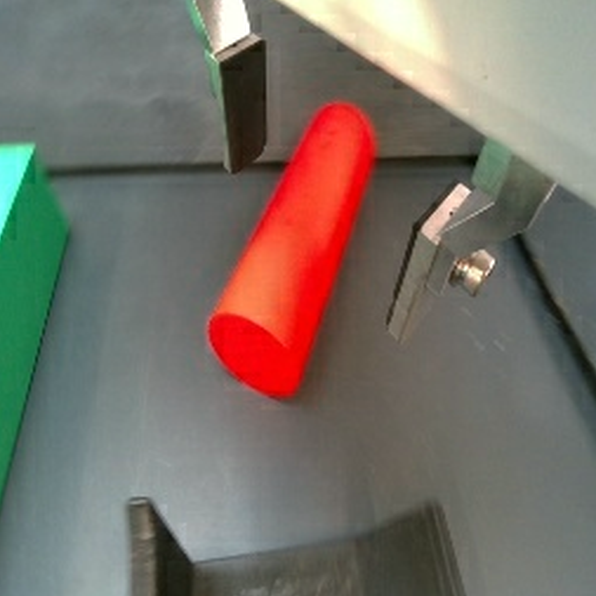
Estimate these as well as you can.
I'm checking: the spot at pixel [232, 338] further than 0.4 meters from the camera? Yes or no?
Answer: No.
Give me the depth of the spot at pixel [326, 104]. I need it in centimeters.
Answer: About 28.4 centimeters.
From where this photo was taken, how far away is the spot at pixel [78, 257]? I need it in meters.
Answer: About 0.241 meters.
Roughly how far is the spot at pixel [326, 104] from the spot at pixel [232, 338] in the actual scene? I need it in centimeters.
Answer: About 17.2 centimeters.
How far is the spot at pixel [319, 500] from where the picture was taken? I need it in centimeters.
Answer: About 17.6 centimeters.
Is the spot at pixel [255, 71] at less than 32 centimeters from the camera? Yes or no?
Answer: Yes.
